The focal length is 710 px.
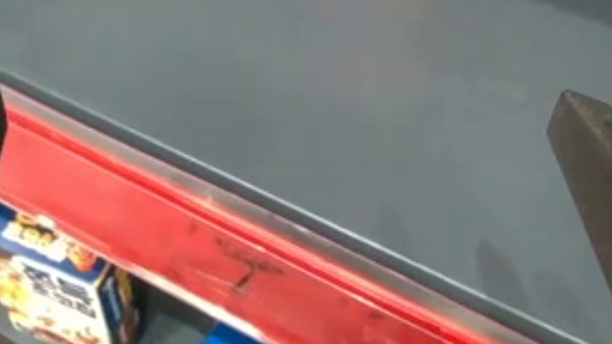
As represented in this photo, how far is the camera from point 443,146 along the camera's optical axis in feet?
0.935

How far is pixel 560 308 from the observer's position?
0.820 feet

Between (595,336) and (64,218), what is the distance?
0.667 feet

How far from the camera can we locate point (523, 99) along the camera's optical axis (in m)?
0.305

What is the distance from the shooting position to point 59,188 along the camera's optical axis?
0.935 ft

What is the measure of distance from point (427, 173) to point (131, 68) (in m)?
0.124

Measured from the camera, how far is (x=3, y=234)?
48.5 centimetres

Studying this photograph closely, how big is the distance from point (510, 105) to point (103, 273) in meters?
0.297

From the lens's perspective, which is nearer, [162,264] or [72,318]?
[162,264]

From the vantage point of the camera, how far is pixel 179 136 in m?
0.268

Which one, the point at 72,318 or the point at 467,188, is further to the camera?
the point at 72,318

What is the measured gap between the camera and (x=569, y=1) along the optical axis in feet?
1.127

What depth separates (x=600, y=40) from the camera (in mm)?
332

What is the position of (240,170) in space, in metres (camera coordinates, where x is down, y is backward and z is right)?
(-0.001, -0.264, -0.025)

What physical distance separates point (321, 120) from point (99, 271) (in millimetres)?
256

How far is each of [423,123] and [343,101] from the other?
0.109 feet

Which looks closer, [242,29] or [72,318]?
[242,29]

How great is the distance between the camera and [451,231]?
263 millimetres

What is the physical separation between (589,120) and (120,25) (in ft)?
0.731

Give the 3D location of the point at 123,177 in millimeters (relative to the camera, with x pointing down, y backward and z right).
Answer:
(2, -272, -72)

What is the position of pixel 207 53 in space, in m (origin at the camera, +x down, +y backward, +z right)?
(-0.050, -0.293, -0.042)
